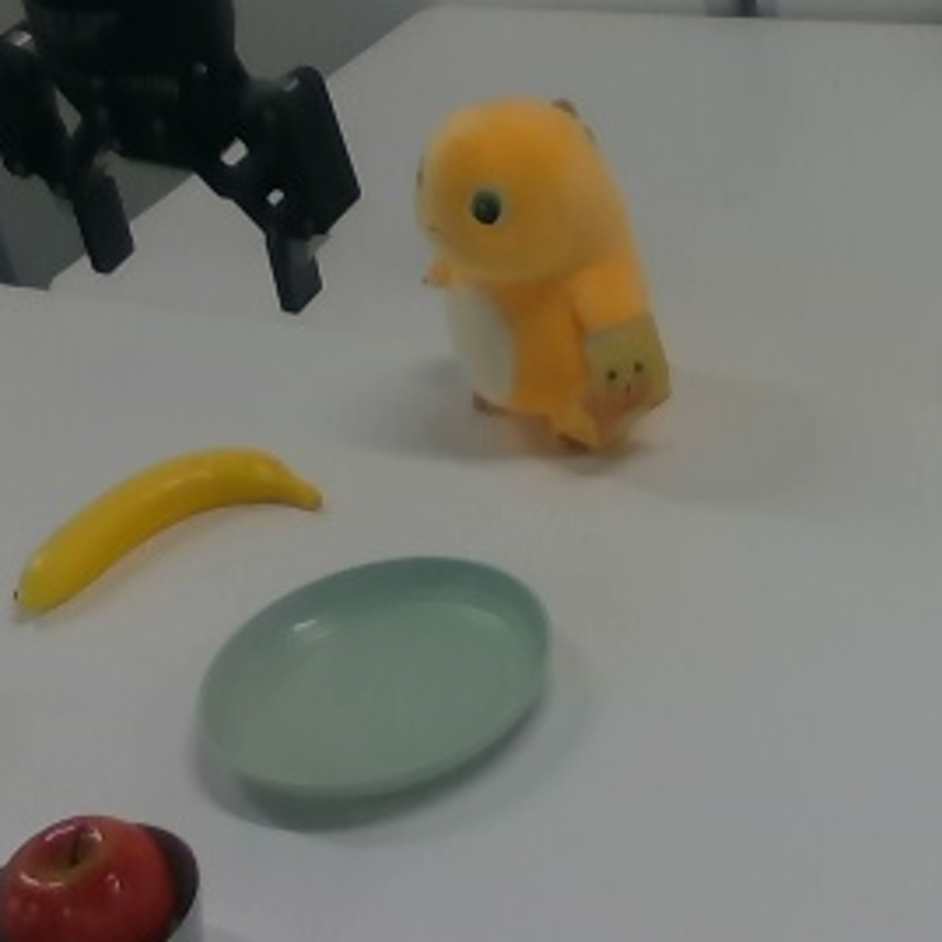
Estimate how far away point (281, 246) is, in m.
0.841
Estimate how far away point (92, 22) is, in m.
0.765
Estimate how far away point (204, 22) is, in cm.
78.6
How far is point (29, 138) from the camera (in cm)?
85.5
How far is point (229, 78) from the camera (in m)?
0.809
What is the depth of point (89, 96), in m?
0.826
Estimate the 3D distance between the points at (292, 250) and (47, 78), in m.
0.117
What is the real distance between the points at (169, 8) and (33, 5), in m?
0.051
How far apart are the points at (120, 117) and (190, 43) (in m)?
0.057
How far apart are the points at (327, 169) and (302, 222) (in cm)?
2.4
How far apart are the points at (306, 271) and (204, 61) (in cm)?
9.6
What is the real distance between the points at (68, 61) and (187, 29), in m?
0.045
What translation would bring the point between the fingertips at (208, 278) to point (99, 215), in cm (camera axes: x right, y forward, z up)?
-4.4, -0.5, 2.6
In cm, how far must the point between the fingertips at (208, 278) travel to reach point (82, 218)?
5.6
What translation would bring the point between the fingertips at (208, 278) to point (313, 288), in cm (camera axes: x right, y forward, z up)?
4.9, -2.9, -0.7
